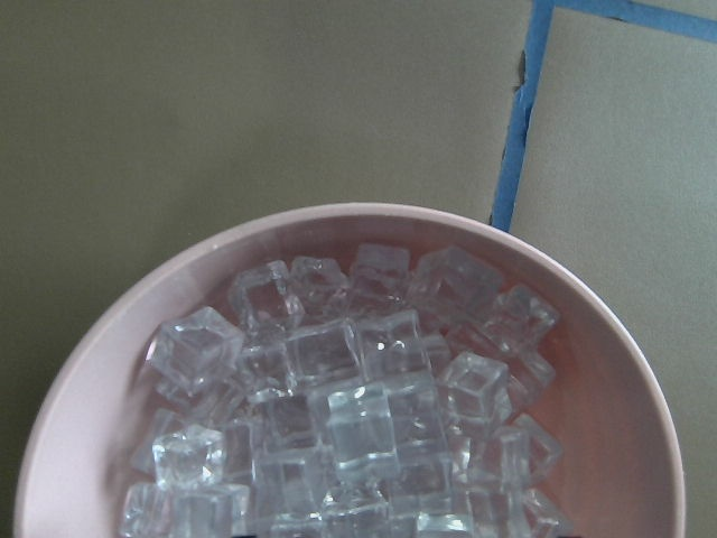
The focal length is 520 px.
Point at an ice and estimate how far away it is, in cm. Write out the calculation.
Pixel: (195, 348)
Opposite edges: (164, 322), (228, 373)
Apparent span = sqrt((228 - 164)^2 + (373 - 322)^2) = 82 px
Real span: about 2.9 cm
Distance = focal length * real span / apparent span = 520 * 2.9 / 82 = 18.4 cm
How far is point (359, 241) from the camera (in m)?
0.192
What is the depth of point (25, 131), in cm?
23.2
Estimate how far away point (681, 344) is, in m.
0.263
